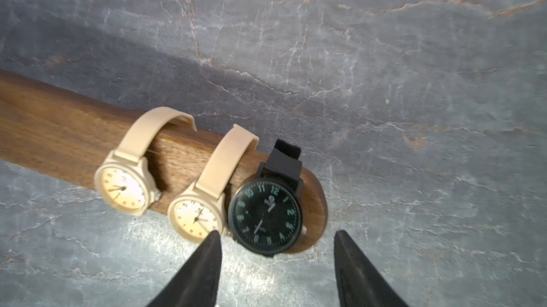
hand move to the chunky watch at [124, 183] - Left by 8.3 centimetres, up by 1.4 centimetres, forward by 2.3 centimetres
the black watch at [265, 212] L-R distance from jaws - Left by 0.6 centimetres
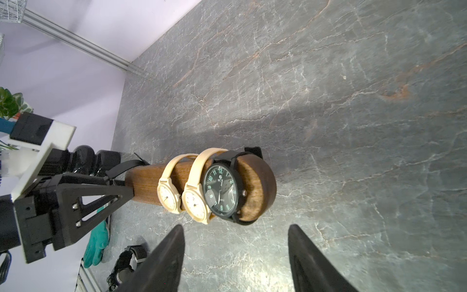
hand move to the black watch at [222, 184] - Left by 1.0 centimetres, up by 0.3 centimetres, forward by 3.8 centimetres
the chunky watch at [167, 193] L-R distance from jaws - Left by 7.2 centimetres
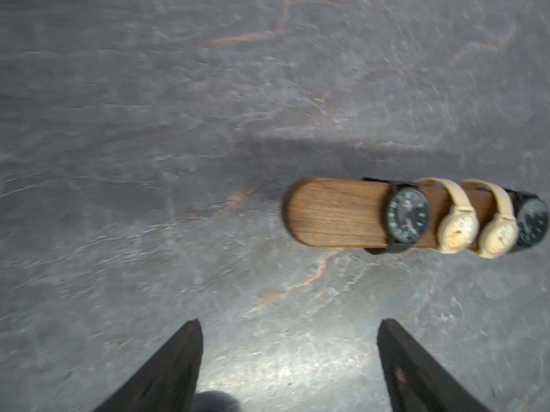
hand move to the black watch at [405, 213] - Right by 9.1 centimetres, up by 0.2 centimetres, forward by 9.2 centimetres
